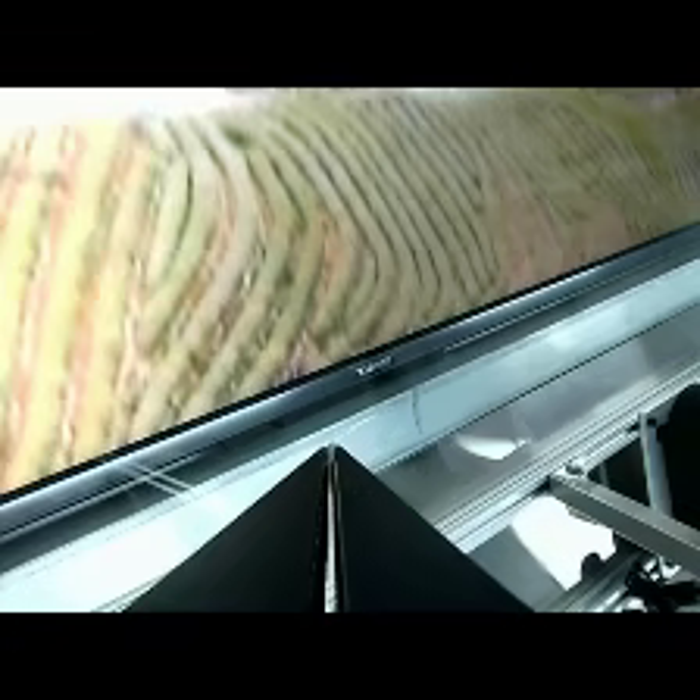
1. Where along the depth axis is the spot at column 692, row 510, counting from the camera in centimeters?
61.8
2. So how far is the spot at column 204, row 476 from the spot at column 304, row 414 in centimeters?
7.2
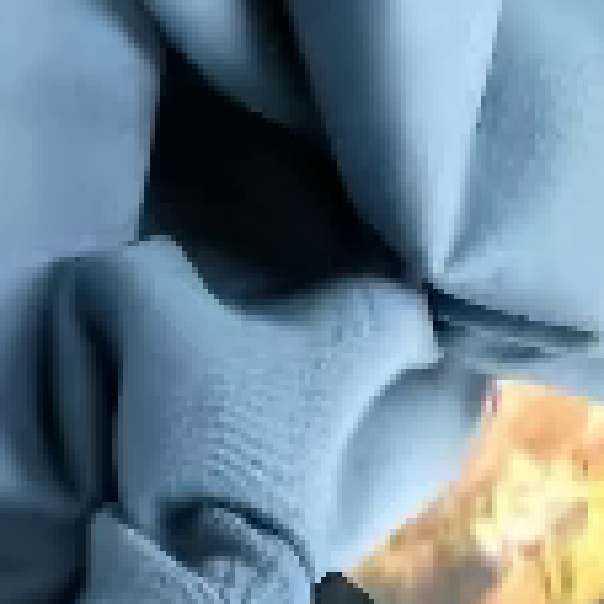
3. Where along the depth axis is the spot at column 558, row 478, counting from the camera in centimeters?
38.0
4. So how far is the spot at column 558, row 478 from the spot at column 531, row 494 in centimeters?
1.1
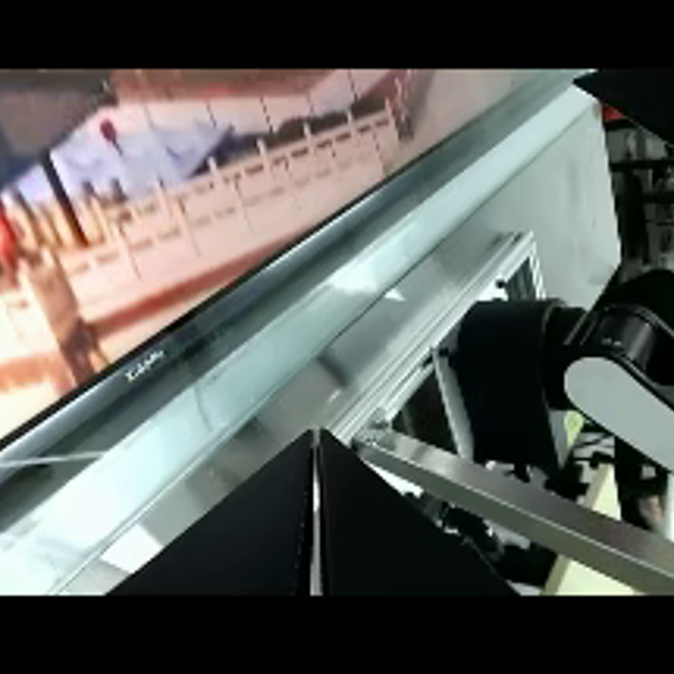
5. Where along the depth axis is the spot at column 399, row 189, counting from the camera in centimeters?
59.4
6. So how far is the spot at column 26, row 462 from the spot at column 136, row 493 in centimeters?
6.0
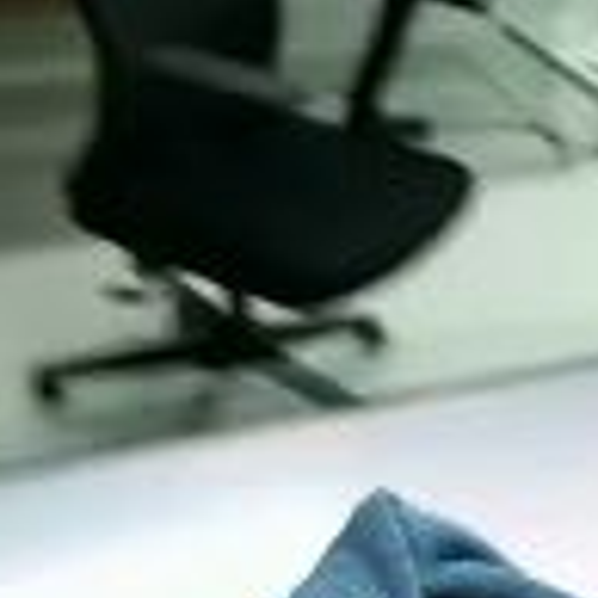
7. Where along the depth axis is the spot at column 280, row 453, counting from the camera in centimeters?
121.3
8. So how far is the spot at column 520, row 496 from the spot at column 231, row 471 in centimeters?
23.3
